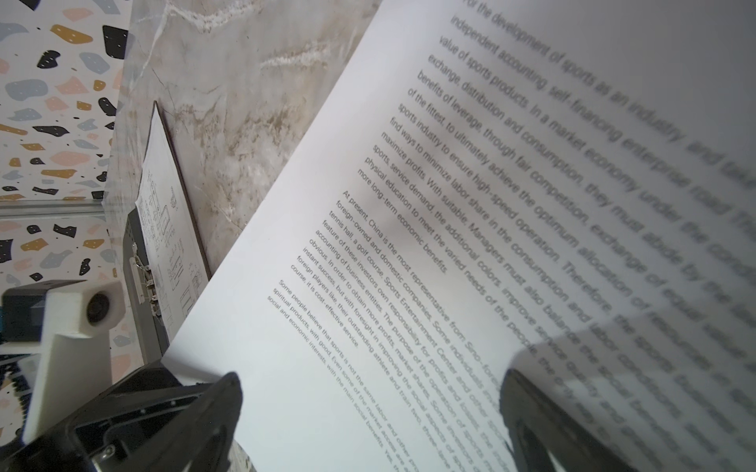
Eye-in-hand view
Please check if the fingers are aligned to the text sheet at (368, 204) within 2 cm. No.
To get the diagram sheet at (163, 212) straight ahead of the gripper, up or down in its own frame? Down.
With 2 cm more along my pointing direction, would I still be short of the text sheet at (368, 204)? Yes.
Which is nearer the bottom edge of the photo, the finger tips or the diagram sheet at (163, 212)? The finger tips.
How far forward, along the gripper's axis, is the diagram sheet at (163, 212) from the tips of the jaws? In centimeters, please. 26.0 cm.
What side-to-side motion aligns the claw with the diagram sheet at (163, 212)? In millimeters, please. 269 mm left.
